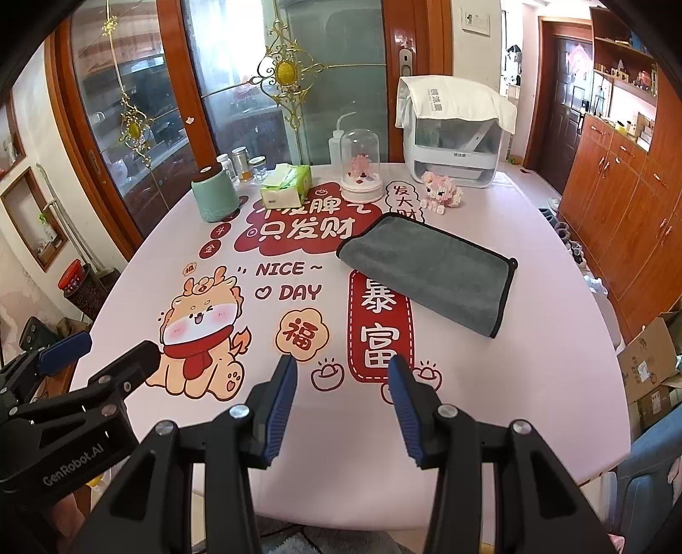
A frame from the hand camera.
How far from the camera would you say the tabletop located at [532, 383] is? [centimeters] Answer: 28.6 cm
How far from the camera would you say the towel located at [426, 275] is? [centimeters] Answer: 41.8 cm
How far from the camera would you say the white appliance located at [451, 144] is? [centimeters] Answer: 54.3 cm
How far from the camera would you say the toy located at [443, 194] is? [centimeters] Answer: 52.1 cm
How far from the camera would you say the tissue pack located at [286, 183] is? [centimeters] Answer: 57.9 cm
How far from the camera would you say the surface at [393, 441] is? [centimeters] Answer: 27.3 cm
